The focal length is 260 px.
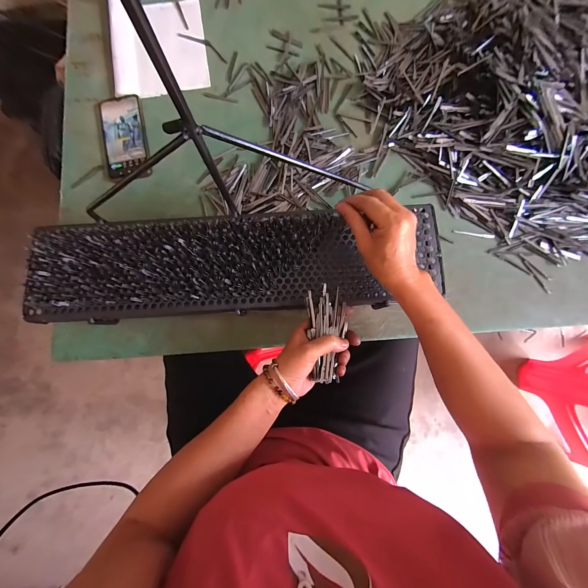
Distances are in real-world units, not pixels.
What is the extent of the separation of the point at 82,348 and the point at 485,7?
93.5 cm

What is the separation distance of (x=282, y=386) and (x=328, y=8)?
2.316 ft

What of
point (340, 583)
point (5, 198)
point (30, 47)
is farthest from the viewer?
point (5, 198)

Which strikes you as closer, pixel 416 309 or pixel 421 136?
pixel 416 309

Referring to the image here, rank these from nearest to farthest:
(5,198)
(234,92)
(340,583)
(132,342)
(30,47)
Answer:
(340,583) → (132,342) → (234,92) → (30,47) → (5,198)

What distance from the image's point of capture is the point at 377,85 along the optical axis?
46.8 centimetres

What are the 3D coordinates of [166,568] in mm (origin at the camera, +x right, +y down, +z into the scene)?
(-115, 247, 231)

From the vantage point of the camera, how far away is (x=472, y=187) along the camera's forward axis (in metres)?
0.448

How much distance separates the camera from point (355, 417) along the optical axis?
1.435 feet

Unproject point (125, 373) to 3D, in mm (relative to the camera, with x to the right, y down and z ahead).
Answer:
(-670, 316, 1021)

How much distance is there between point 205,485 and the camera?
0.918ft

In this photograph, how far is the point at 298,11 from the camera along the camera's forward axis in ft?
1.660

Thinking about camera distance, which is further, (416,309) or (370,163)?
(370,163)

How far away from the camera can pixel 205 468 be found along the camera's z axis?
0.941 feet

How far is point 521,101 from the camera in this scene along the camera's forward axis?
403 millimetres

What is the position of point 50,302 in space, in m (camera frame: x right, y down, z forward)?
(-0.338, 0.011, 0.356)

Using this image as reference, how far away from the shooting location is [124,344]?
1.400 ft

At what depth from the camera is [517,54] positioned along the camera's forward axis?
0.395 meters

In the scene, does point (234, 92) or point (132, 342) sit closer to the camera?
point (132, 342)

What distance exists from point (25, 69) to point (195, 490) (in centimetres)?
131.9

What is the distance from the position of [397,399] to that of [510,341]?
0.894 m

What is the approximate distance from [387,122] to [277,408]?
51.4cm

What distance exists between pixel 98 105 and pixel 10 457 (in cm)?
131.8
